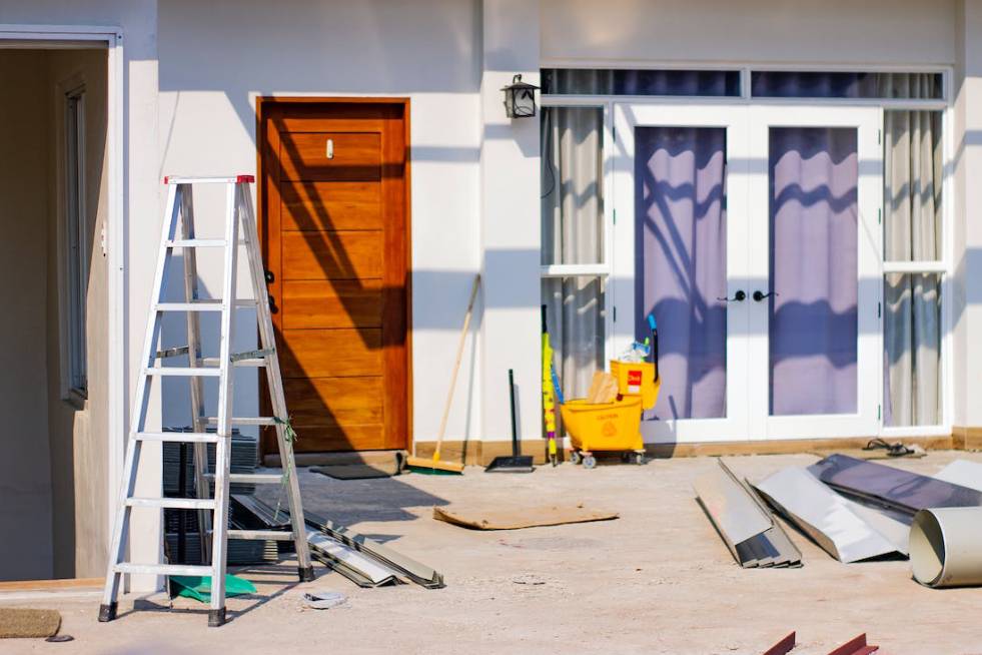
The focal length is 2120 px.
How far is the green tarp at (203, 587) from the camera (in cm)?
809.2
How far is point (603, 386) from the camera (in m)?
13.047
